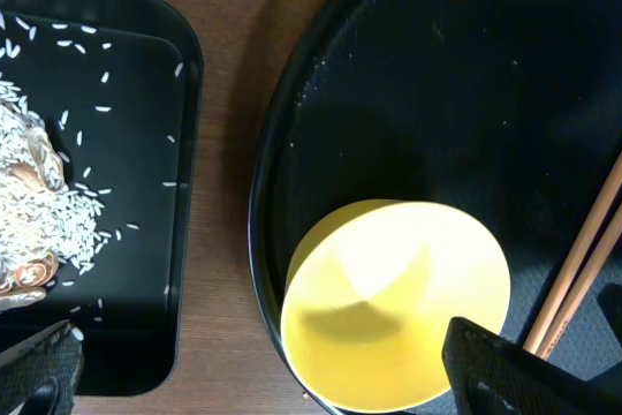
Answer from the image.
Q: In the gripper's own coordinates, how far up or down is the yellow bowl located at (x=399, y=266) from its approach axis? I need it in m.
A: down: 0.055
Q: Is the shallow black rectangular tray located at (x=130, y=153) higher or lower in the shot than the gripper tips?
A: higher
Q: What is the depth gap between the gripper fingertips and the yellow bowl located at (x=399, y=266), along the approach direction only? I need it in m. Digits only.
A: 0.112
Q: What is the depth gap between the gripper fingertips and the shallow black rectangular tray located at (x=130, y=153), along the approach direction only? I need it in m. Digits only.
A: 0.116
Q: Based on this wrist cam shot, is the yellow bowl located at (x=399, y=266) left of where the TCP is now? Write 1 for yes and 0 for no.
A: 0
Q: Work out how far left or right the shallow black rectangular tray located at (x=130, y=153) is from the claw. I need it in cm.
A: left: 6.9
